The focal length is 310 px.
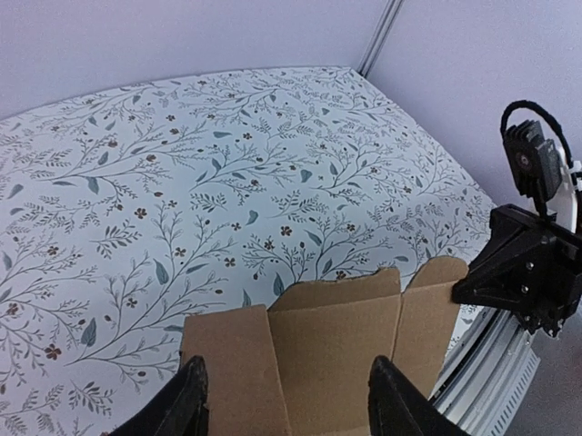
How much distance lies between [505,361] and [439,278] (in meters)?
0.372

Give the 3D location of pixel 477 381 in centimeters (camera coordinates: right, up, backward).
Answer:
(27.7, -24.5, -34.9)

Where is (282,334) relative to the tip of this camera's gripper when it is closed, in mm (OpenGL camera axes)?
(-4, -20, -83)

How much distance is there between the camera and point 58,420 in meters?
0.201

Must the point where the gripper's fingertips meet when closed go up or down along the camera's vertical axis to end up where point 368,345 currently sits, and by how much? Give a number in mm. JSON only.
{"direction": "down", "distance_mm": 34}

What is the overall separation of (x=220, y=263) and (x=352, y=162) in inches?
12.69

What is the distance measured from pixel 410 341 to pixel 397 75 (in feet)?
2.773

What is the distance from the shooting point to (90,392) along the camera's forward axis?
0.231 m

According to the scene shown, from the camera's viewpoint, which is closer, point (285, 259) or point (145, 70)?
point (285, 259)

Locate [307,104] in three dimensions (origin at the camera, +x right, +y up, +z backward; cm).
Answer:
(4.3, 23.7, -64.9)

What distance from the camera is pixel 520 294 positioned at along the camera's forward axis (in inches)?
7.06

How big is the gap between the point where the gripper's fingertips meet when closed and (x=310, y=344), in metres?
0.092

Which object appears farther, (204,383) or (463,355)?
(463,355)

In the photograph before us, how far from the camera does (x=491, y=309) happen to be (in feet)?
1.444

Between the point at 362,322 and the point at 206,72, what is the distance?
2.095 feet

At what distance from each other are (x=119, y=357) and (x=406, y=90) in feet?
3.019

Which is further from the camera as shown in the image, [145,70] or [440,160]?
[440,160]

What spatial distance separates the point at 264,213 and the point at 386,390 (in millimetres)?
366

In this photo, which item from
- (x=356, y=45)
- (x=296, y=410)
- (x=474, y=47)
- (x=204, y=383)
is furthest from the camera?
(x=356, y=45)

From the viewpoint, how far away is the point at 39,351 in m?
0.233

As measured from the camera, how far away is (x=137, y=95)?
1.713 ft

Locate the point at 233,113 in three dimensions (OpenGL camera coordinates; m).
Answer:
(-0.104, 0.190, -0.559)

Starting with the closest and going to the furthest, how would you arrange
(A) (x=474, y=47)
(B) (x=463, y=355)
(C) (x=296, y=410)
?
(C) (x=296, y=410)
(B) (x=463, y=355)
(A) (x=474, y=47)

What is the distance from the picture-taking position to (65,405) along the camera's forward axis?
21.3 cm

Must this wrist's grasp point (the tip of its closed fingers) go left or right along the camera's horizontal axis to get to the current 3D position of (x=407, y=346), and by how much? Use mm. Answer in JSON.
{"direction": "right", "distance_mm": 84}

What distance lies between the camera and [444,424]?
0.175ft

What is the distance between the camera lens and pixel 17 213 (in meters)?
0.313
